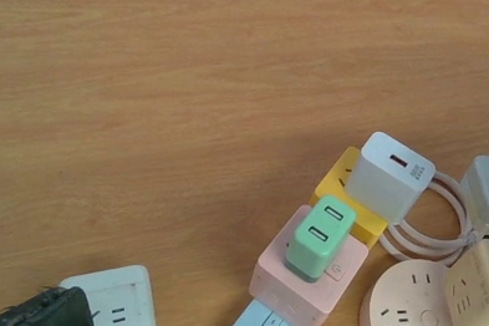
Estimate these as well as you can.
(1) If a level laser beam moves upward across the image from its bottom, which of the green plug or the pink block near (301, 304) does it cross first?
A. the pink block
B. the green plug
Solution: A
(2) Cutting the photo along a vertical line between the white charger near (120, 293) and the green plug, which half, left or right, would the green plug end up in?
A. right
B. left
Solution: A
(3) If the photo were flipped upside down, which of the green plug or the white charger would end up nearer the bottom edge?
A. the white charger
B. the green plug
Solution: B
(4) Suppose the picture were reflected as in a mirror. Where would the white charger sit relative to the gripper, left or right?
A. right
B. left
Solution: A
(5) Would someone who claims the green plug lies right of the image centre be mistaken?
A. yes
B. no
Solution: B
